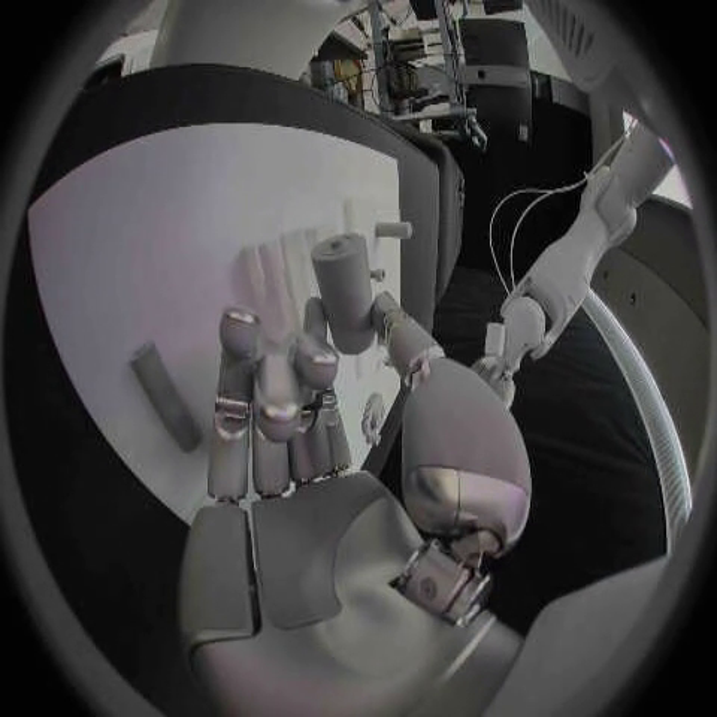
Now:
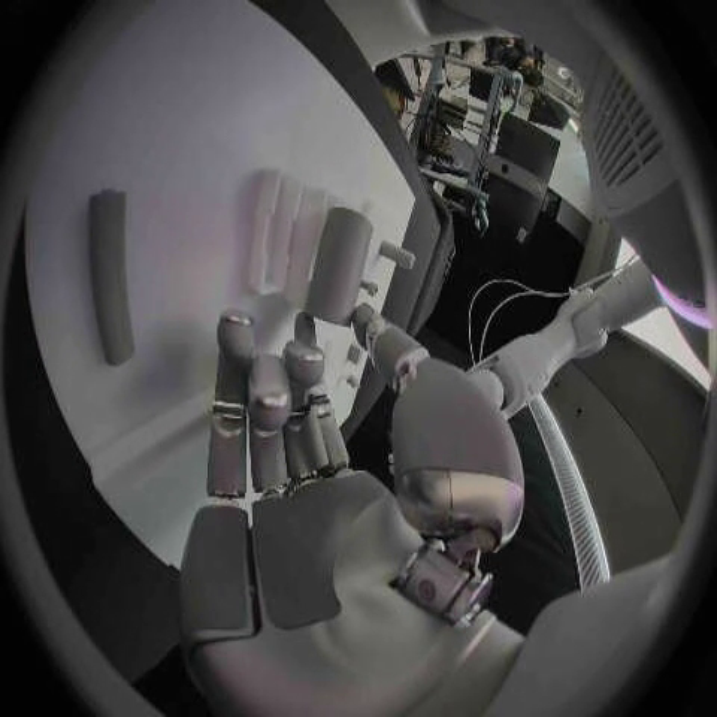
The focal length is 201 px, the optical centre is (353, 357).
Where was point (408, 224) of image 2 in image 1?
[399, 191]
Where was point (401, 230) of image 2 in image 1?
[393, 204]
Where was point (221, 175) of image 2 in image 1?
[212, 278]
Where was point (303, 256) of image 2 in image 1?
[303, 291]
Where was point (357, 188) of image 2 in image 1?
[332, 197]
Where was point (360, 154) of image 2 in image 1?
[322, 166]
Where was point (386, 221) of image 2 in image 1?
[375, 205]
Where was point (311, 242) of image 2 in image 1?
[305, 277]
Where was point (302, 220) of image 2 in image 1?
[290, 264]
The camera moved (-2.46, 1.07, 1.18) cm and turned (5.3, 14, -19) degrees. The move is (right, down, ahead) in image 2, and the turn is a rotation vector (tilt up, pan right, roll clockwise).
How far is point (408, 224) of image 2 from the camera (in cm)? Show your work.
Match in image 1: (399, 191)
Lens distortion: too large to triangulate
Depth ≈ 29.4 cm
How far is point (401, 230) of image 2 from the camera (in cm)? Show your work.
Match in image 1: (393, 204)
Lens distortion: too large to triangulate
Depth ≈ 27.3 cm
